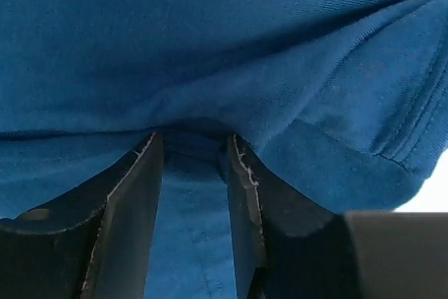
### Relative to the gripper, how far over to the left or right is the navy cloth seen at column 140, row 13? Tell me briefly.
1.6 centimetres left, more or less.

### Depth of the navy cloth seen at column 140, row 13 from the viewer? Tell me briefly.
That's 12.2 centimetres.

